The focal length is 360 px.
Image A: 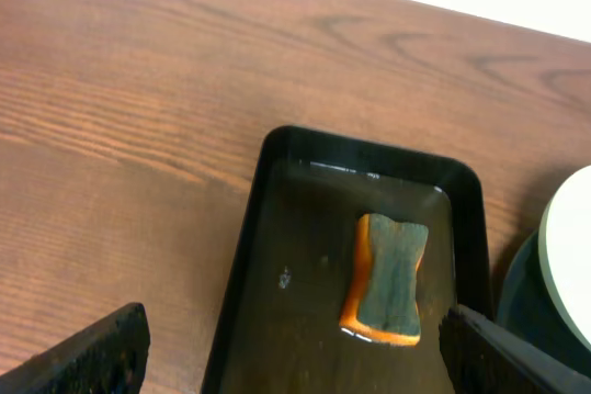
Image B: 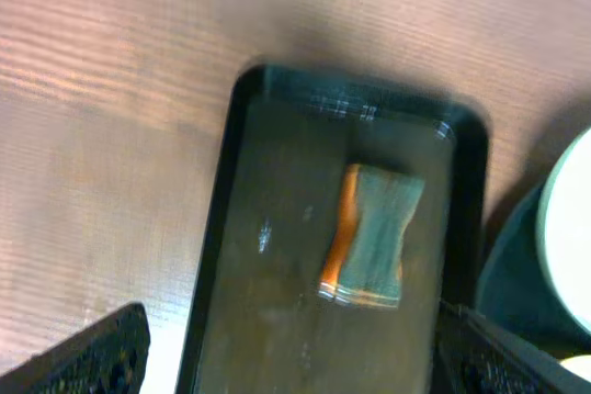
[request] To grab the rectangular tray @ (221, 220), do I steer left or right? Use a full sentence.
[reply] With the gripper as reference, the rectangular tray @ (221, 220) sits to the left.
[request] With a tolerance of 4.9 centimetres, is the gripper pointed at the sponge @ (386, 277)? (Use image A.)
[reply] No.
